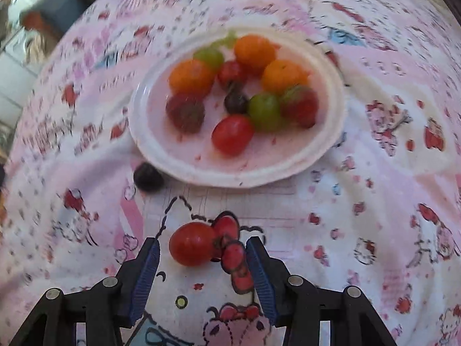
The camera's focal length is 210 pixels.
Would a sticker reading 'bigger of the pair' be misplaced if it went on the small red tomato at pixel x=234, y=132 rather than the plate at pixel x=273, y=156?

yes

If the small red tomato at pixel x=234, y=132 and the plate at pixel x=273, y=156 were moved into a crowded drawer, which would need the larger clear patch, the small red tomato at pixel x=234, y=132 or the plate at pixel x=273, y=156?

the plate

